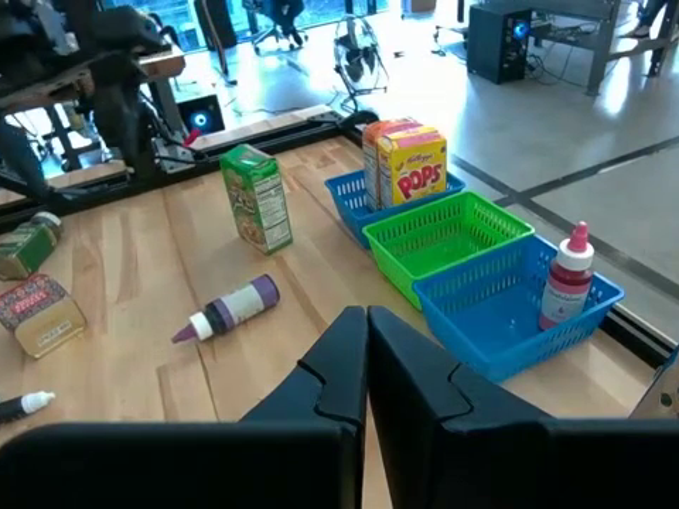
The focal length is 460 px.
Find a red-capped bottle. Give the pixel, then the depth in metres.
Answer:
[569,276], 0.394 metres

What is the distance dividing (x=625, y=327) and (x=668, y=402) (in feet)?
0.594

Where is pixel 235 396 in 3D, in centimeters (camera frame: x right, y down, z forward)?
(-9.6, 13.1, 42.3)

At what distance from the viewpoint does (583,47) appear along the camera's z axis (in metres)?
3.009

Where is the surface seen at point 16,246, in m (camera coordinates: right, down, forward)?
(-0.428, -0.010, 0.597)

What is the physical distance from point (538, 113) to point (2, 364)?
3078 millimetres

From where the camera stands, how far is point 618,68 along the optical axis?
3.358 m

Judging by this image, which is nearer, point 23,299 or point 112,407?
point 112,407

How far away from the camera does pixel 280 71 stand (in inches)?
157.83

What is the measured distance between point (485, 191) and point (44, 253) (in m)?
1.975

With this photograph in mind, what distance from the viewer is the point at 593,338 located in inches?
17.16

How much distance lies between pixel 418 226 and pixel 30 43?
0.410m

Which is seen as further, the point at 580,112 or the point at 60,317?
the point at 580,112

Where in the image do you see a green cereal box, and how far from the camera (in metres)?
(255, 198), 0.541 metres

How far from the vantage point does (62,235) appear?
68.9 centimetres

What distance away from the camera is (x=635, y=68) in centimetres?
332.2

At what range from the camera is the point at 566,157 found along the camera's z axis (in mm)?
2424

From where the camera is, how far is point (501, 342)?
1.450 feet

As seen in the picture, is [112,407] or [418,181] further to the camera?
[418,181]
